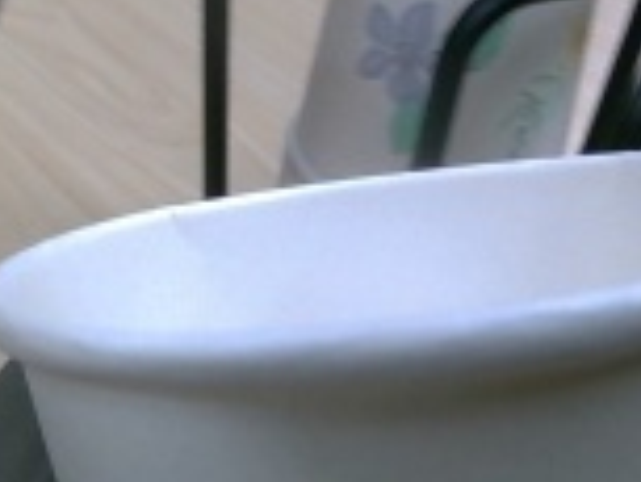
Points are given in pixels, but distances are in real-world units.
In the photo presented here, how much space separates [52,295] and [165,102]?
11.93 inches

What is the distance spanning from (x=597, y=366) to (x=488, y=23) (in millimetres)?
125

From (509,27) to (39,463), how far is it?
0.14 meters

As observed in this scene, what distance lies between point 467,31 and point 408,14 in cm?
2.8

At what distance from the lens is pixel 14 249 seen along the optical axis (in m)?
0.29

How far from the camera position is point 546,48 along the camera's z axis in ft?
0.64

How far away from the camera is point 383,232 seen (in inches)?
4.28

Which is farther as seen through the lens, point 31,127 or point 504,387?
point 31,127

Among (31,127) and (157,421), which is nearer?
(157,421)

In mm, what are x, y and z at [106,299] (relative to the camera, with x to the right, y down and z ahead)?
(-21, 6, 89)

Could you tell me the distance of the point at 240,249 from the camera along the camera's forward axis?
10.2cm

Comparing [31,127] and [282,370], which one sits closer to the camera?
[282,370]

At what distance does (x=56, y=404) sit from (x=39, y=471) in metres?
0.02

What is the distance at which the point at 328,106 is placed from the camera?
215mm

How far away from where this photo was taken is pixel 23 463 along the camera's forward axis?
0.243 ft

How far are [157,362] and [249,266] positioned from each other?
1.99 inches

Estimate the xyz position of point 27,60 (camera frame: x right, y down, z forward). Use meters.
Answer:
(-0.123, -0.075, 0.391)

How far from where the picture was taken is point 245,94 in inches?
15.30

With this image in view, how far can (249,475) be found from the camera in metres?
0.05

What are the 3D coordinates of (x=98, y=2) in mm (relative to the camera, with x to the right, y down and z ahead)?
(-106, -113, 448)

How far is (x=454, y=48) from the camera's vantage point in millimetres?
167
